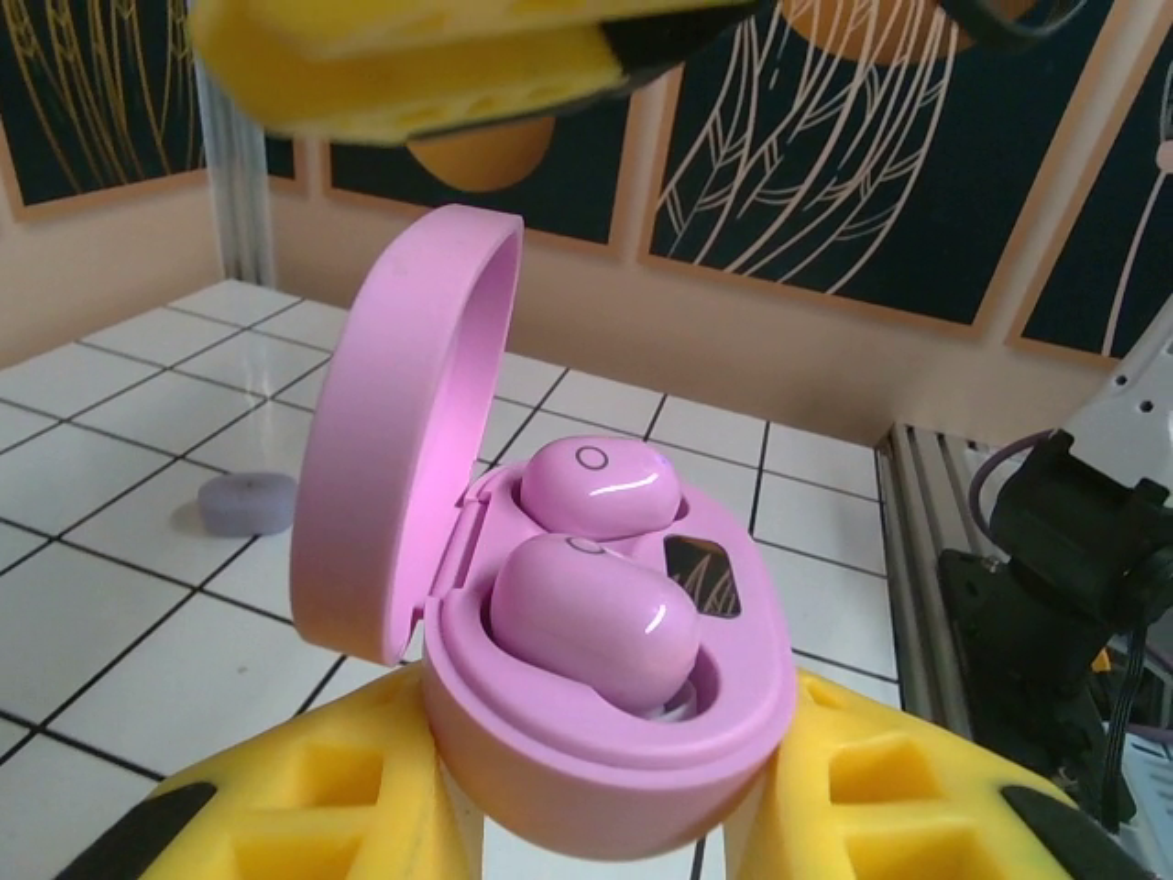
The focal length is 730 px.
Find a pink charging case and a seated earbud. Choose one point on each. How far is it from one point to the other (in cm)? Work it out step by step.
Pink charging case: pixel (649, 798), depth ≈ 6.2 cm
Seated earbud: pixel (580, 613), depth ≈ 6.8 cm
Gap in the image plane ≈ 1.6 cm
Depth gap = 6.8 − 6.2 = 0.6 cm
Straight-line distance = √(gap in the image plane² + depth gap²) = √(1.6² + 0.6²) = 1.7 cm
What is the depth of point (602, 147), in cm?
68.2
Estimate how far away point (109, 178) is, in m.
0.644
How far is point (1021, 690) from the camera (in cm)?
41.5
